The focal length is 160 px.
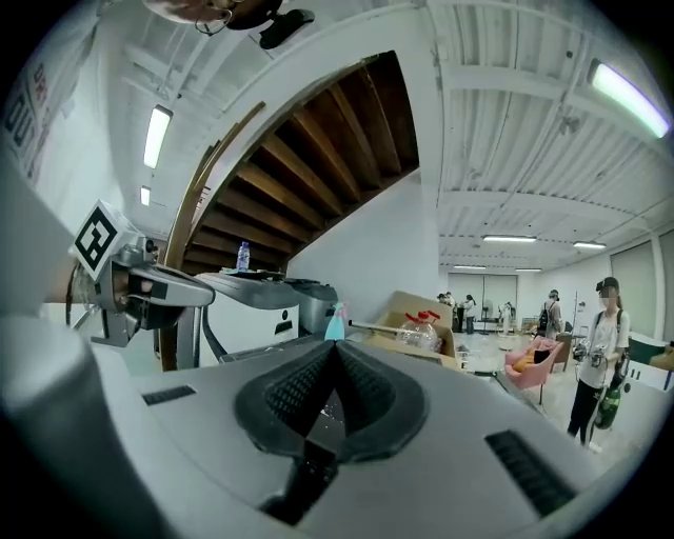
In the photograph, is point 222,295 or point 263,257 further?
point 263,257

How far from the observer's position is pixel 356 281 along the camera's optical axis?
1766mm

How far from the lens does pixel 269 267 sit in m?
2.153

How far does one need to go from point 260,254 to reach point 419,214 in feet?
6.507

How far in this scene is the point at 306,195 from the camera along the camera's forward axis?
1.492 meters

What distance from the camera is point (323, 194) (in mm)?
1492

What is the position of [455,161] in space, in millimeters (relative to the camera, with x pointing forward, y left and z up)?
(1393, -1349, 1180)

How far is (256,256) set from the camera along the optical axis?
188.6cm

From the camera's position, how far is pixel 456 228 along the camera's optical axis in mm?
3006

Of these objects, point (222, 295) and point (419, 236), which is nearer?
point (222, 295)

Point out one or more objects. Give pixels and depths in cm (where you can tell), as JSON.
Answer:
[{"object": "water bottle", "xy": [244, 256]}, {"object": "pink chair", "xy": [533, 363]}, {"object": "cardboard box", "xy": [404, 303], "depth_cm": 141.7}]

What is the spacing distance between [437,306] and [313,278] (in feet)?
4.653

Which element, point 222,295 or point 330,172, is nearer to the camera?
point 222,295

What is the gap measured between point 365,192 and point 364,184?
0.335 feet

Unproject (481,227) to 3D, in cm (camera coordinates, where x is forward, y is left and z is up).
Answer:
(266.3, -305.5, 77.6)

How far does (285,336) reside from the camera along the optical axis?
0.794 meters

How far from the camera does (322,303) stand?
1.319 metres

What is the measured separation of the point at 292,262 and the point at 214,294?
1982mm
